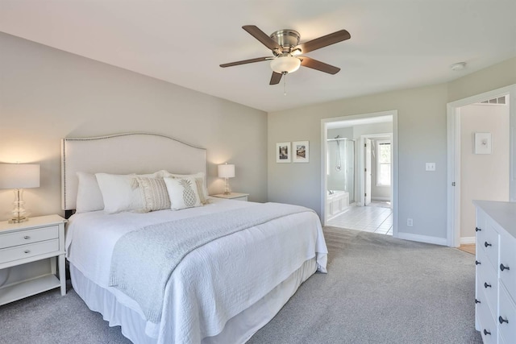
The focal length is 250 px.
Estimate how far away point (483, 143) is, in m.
3.600
